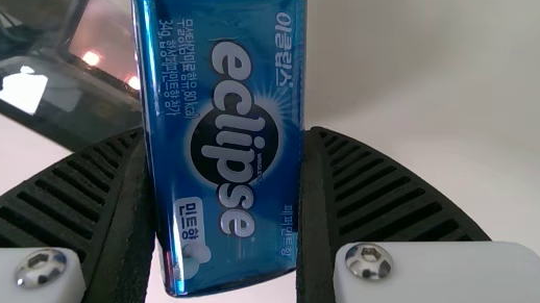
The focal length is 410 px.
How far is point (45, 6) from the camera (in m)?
0.141
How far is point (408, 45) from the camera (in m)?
0.141
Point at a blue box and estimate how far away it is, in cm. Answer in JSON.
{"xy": [222, 50], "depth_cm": 9.0}
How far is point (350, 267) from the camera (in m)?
0.061
